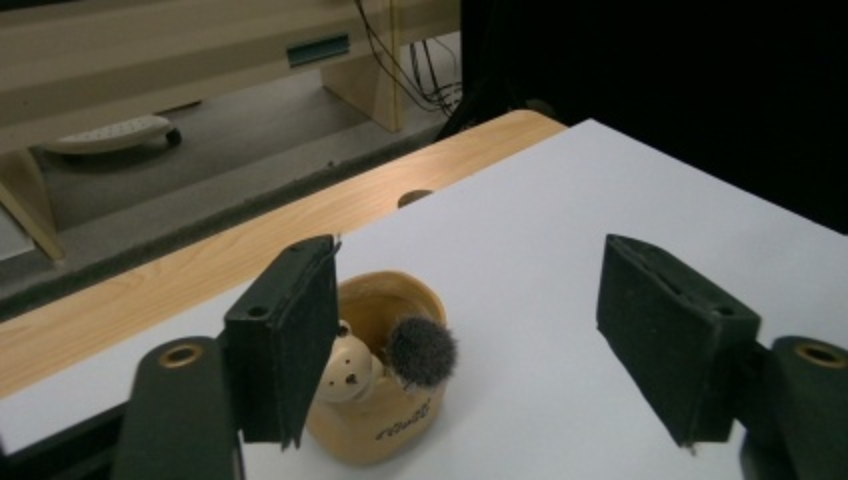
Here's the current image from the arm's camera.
1. I'm about to grab the makeup brush. How wide is it, in meters?
About 0.023m
2. Next, the distance between the makeup brush seen at 423,345 and the small tan pot seen at 363,429. (in meters)
About 0.094m
